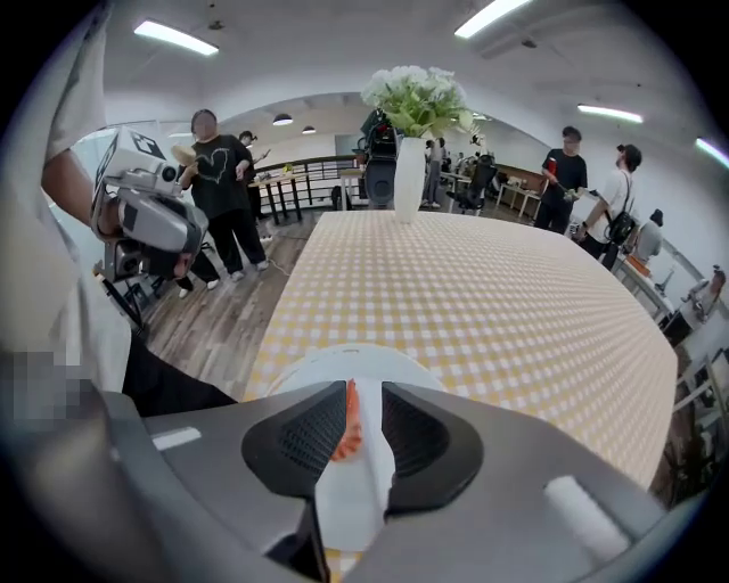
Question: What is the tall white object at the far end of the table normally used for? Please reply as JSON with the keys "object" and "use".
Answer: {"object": "vase", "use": "holding and displaying flowers"}

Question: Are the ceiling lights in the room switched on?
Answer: Yes, the ceiling lights are glowing.

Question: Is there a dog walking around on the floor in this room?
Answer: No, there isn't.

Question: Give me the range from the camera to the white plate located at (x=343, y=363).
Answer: The scene depth at the white plate located at (x=343, y=363) is 14.6 centimetres.

